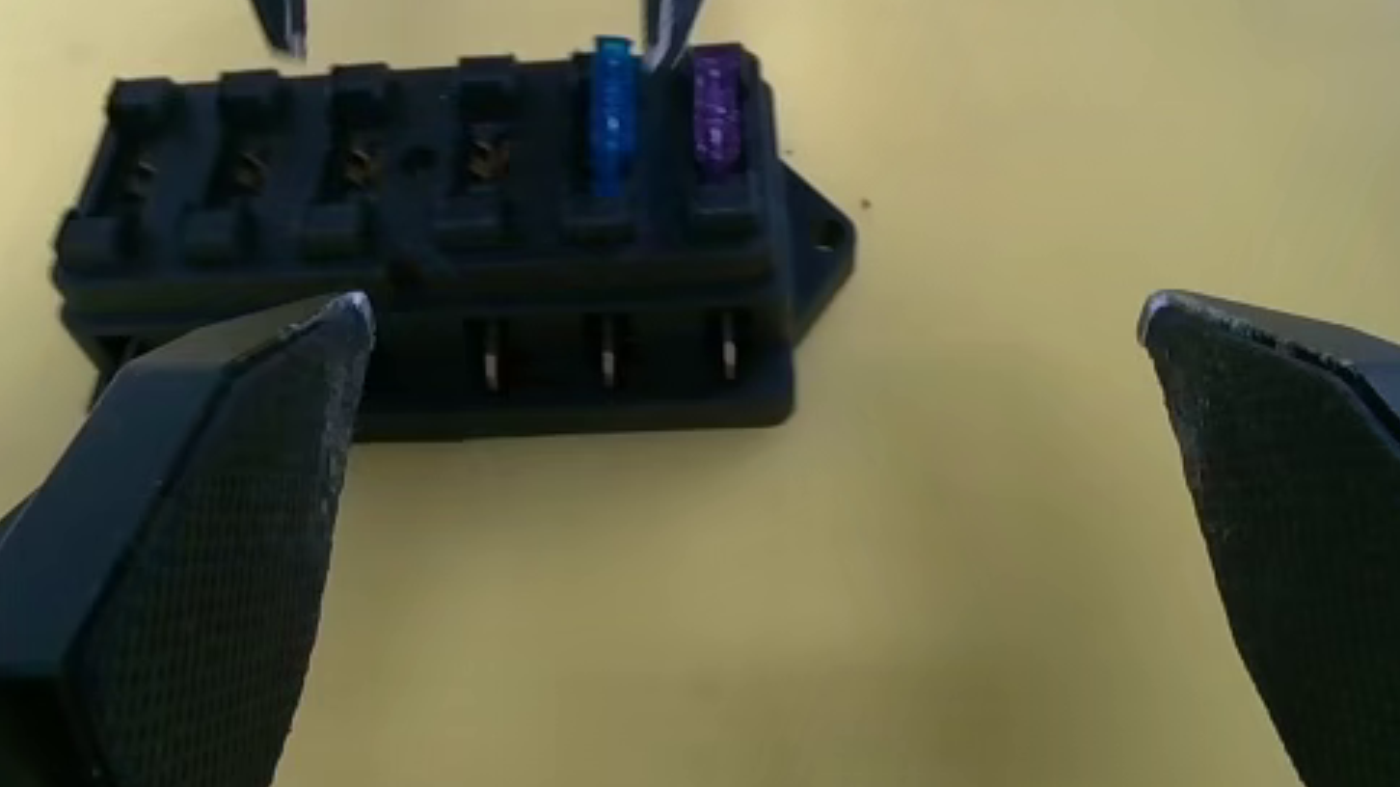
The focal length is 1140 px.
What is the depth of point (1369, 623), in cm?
6.9
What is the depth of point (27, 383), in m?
0.161
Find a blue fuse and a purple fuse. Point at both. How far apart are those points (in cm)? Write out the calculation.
Blue fuse: pixel (617, 114), depth ~ 13.6 cm
Purple fuse: pixel (715, 108), depth ~ 13.7 cm
Offset across the image ~ 1.2 cm
Depth offset = 13.7 - 13.6 = 0.1 cm
Distance = sqrt(offset across the image**2 + depth offset**2) = sqrt(1.2**2 + 0.1**2) = 1.2 cm
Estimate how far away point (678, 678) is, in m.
0.123
